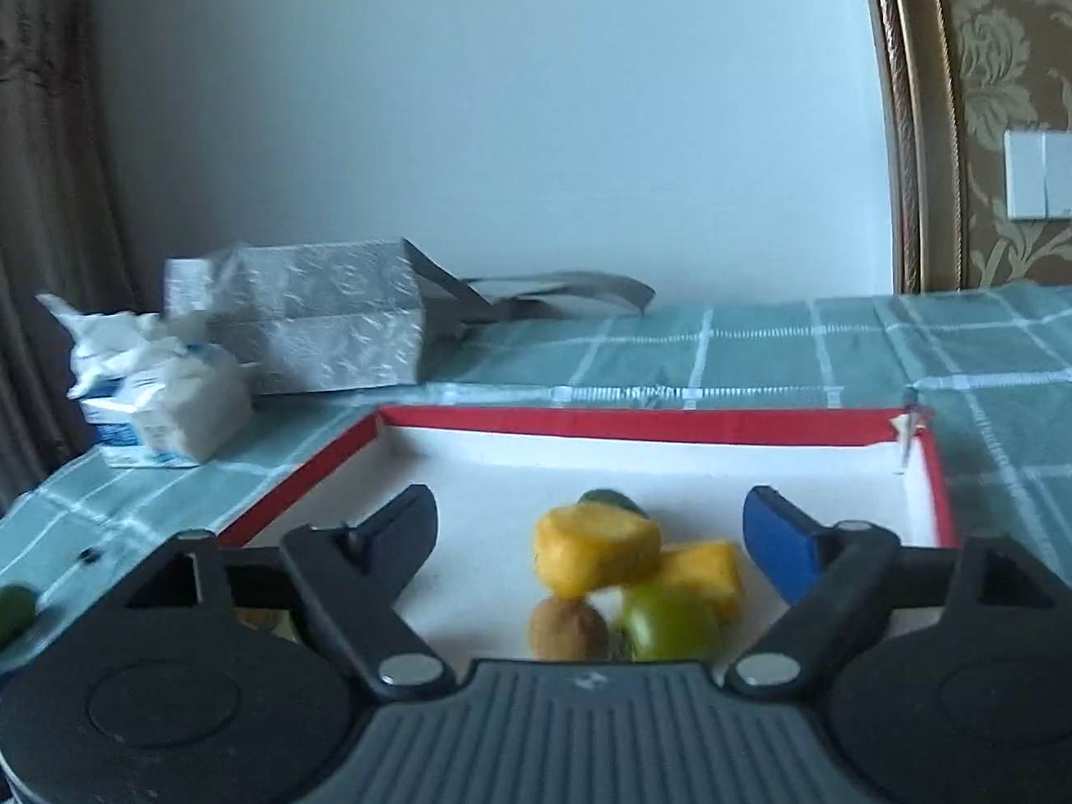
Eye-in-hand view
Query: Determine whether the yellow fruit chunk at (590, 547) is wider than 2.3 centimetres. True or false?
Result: true
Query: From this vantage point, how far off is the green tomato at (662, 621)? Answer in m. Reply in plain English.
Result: Measured from the camera, the green tomato at (662, 621) is 0.182 metres away.
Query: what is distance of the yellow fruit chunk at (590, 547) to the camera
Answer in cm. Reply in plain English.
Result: The yellow fruit chunk at (590, 547) lies at roughly 20.1 centimetres from the camera.
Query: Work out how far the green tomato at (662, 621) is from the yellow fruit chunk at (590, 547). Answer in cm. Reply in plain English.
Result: The green tomato at (662, 621) and the yellow fruit chunk at (590, 547) sit about 3.6 centimetres from each other.
